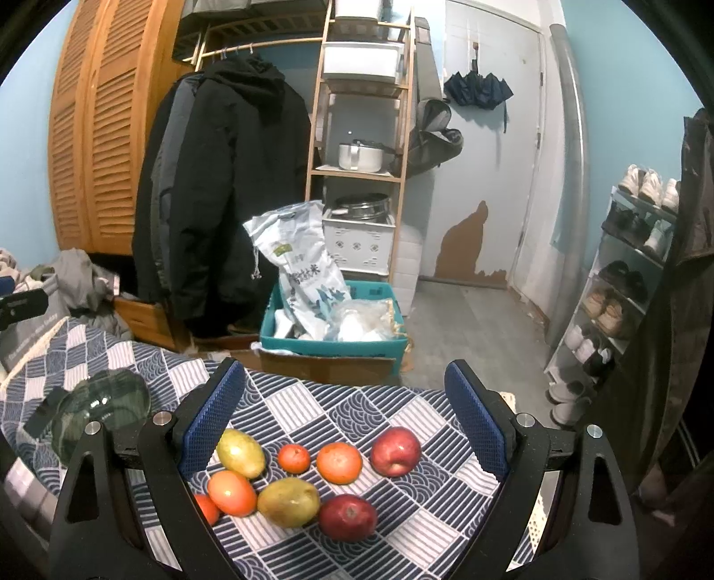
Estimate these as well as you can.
Prompt: Hey, which is nearer the camera, the spot at [441, 345] or the spot at [485, 188]?
Response: The spot at [441, 345]

Prompt: Does the fruits at [291, 502] appear deeper in the image than the spot at [479, 365]? Answer yes or no.
Response: No

Prompt: Check: the spot at [283, 71] nearer than 40 centimetres to camera? Answer yes or no.
Response: No

Prompt: The spot at [288, 176] and the spot at [299, 349]: which one is nearer to the camera?
Response: The spot at [299, 349]

Prompt: depth of the spot at [429, 82]
Measure in centimetres. No need to be exact. Don't use digits.
Response: Sixty-seven centimetres

Prompt: How far do you reckon the fruits at [291, 502] is from the spot at [479, 365] in centimetres? No need to be exact. Don't use digits.
Response: One hundred five centimetres

Prompt: How far off is the spot at [485, 188] from the spot at [299, 349] in centimetres? No need to be exact. Don't use digits.
Response: One hundred forty-six centimetres

